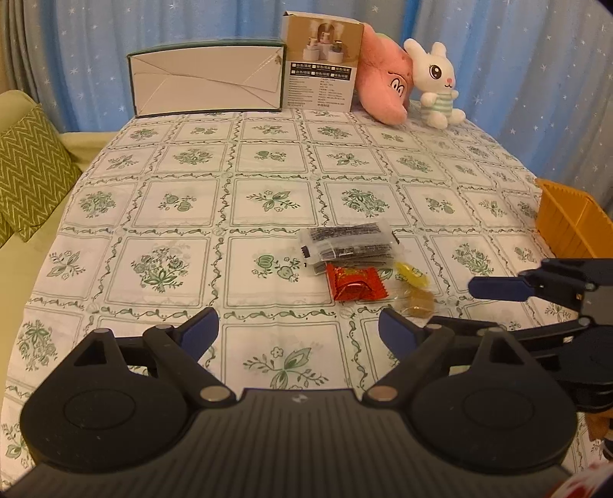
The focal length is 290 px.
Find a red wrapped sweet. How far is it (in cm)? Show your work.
Position in the image: (354, 285)
Opposite edges: (357, 268), (357, 300)
Size in the image = 300 − 268 = 32 px
Actual size ≈ 2.5 cm
Distance from the camera = focal length × actual size / size in the image = 290 × 2.5 / 32 = 22.7 cm
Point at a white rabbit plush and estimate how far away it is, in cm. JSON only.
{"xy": [437, 84], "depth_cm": 44.6}
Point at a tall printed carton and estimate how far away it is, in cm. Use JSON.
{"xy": [322, 61], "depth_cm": 43.1}
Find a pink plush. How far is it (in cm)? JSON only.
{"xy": [387, 88], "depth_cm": 45.7}
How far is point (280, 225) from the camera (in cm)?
26.9
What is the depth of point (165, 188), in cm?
29.2
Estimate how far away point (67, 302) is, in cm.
17.9
